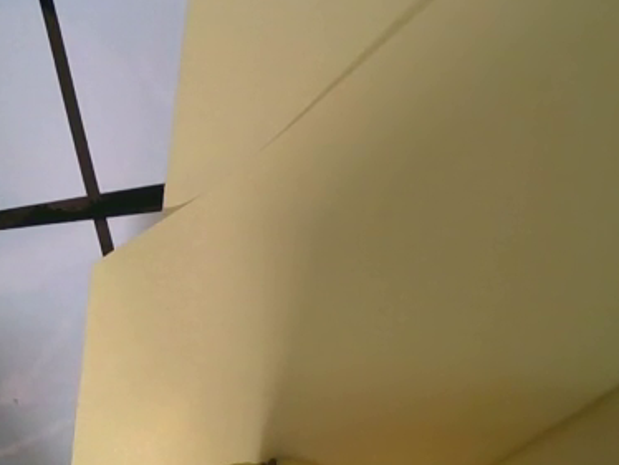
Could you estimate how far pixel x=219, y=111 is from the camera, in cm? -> 8.2 cm.
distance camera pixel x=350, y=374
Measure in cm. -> 8.0 cm.
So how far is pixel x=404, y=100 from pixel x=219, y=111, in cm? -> 2.6 cm.
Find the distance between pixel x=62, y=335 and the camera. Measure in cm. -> 12.4 cm.
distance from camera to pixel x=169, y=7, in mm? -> 83 mm.
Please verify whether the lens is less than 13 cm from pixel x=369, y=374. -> Yes.
